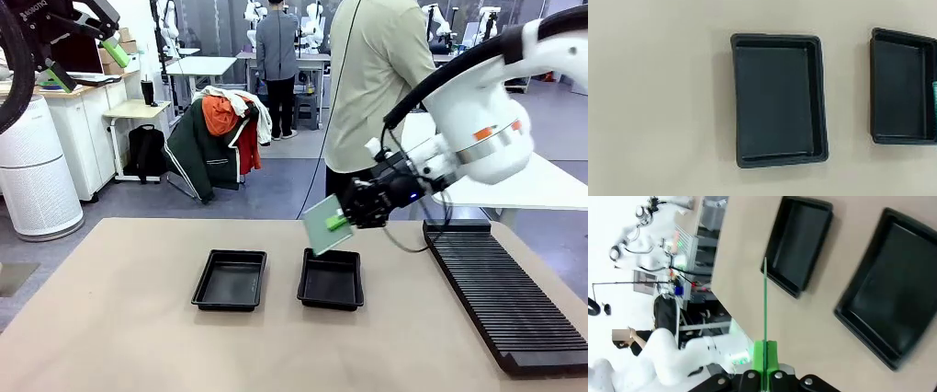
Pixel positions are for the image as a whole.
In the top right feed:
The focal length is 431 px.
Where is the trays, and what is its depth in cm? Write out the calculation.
Position in the image: (779, 99)
Opposite edges: (736, 101), (824, 97)
Apparent size = sqrt((824 - 736)^2 + (101 - 97)^2) = 88 px
True size ≈ 13.1 cm
Depth = focal length * true size / apparent size = 431 * 13.1 / 88 = 64.2 cm
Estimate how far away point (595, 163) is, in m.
0.53
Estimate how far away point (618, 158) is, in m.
0.55
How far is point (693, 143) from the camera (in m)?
0.59
